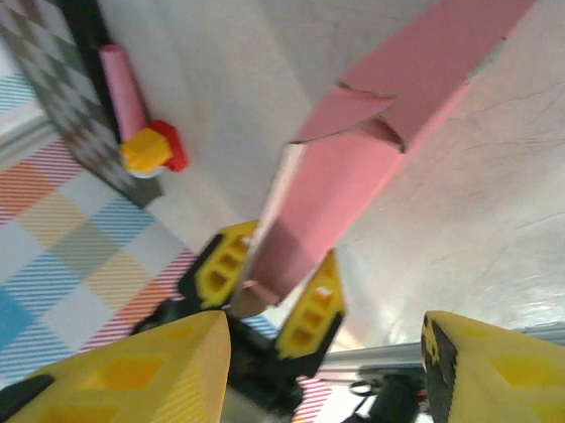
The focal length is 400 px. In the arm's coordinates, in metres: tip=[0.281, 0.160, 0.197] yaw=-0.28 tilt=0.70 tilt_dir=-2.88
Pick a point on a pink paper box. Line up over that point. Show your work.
Pink paper box: pixel (398, 95)
Spot straight below the gripper: (536, 38)
Offset right in the picture: about -0.016 m
Offset up in the picture: about 0.027 m, ignoring height (the point only appears below the landing spot because of the viewpoint)
Picture right, in the arm's axes = (cos(yaw), sin(yaw)) = (cos(-0.28), sin(-0.28)) = (0.961, -0.276)
Picture up, in the arm's axes = (-sin(yaw), cos(yaw)) = (0.276, 0.961)
Move = offset right * picture right + offset up * picture up = -0.016 * (0.961, -0.276) + 0.027 * (0.276, 0.961) = (-0.008, 0.030) m
Target = tip + move = (0.281, 0.160) + (-0.008, 0.030) = (0.273, 0.190) m
Distance to move = sqrt((-0.008)^2 + 0.030^2) = 0.031 m
Lined up already (within 0.02 m)? 0.031 >= 0.02, so no
